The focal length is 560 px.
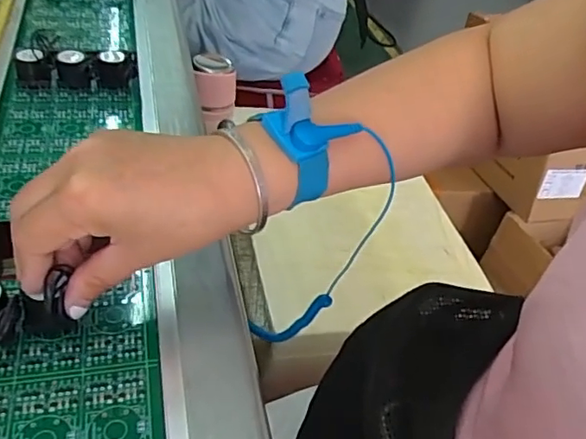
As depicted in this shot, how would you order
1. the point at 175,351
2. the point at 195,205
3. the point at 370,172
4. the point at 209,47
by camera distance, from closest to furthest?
1. the point at 195,205
2. the point at 175,351
3. the point at 370,172
4. the point at 209,47

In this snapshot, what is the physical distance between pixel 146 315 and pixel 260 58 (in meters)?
0.823

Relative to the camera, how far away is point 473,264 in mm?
719

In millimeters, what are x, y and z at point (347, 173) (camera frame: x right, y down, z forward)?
(30, -26, 309)

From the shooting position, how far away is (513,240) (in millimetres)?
1126

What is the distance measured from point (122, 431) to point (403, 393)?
180 millimetres

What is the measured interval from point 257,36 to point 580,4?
2.665 ft

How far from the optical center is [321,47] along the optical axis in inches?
43.50

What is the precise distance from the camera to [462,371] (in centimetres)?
36.8

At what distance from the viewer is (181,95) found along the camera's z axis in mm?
474

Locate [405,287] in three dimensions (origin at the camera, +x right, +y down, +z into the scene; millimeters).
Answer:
(136, 82, 671)

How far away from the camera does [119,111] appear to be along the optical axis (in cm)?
46.7

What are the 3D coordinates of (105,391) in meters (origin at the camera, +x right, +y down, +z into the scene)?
(-0.094, 0.086, 0.278)

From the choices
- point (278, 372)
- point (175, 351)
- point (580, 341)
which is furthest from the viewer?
point (278, 372)

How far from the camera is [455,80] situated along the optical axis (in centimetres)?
32.9

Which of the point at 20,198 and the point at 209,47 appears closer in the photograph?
the point at 20,198

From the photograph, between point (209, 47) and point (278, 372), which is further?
point (209, 47)

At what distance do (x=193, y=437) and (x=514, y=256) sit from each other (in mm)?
1015

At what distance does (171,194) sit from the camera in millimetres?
256

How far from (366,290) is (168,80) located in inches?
12.90

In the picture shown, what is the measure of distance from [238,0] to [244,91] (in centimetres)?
17.6

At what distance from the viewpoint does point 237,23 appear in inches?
40.14

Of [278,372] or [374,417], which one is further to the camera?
[278,372]
